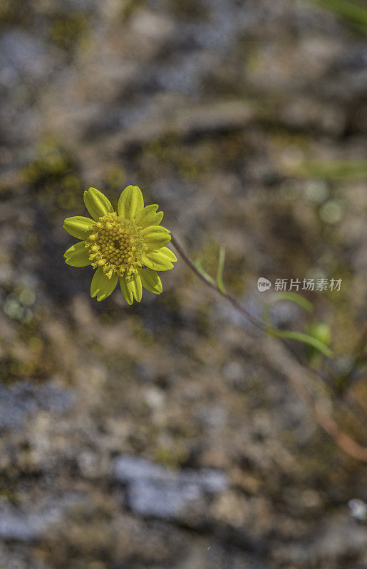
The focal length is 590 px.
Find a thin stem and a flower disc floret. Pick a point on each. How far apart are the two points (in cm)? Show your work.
Thin stem: at (215, 286), depth ≈ 9.9 cm
Flower disc floret: at (116, 245), depth ≈ 9.4 cm
Difference in the image plane ≈ 1.7 cm
Depth difference = 9.9 − 9.4 = 0.5 cm
Straight-line distance = √(difference in the image plane² + depth difference²) = √(1.7² + 0.5²) = 1.8 cm
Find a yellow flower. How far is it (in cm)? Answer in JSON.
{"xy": [120, 244], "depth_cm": 9.4}
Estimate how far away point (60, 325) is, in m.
0.11
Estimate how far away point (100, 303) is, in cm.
11.5
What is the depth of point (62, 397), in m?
0.11
